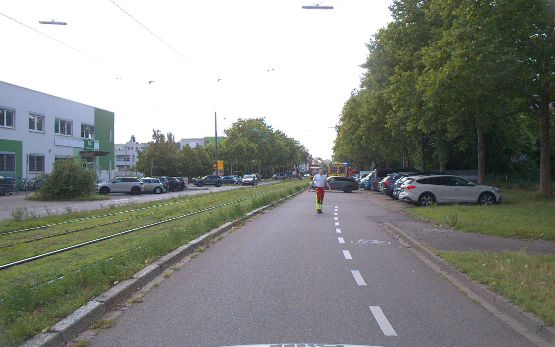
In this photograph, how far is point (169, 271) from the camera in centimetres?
726

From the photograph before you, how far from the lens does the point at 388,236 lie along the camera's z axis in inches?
449

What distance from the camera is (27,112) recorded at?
4416 cm

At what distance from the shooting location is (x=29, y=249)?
9863 mm

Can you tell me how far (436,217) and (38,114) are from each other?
42.7m

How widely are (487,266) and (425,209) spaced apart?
11176 millimetres

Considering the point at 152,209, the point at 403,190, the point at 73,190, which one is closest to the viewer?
the point at 152,209

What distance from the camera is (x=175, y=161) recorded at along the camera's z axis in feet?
230

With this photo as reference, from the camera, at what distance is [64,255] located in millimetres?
8983

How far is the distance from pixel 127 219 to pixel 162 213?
1.84 metres

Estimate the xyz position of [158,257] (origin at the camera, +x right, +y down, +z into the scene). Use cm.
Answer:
(-208, 139, 788)

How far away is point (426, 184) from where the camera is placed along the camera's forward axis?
70.9 feet

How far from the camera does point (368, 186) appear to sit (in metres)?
46.9

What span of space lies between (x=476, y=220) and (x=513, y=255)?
5363mm

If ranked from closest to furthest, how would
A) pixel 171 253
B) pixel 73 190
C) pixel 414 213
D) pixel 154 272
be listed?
pixel 154 272
pixel 171 253
pixel 414 213
pixel 73 190

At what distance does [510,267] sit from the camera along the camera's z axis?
6742 millimetres

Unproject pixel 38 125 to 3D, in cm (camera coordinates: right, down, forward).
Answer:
(-2473, -439, 4742)

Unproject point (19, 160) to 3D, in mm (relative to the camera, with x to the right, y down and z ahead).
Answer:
(-24145, -887, 42856)

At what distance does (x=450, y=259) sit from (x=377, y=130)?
35582 millimetres

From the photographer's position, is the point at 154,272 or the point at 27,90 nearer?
the point at 154,272

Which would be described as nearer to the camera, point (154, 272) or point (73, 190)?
point (154, 272)

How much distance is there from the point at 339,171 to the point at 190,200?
29654mm
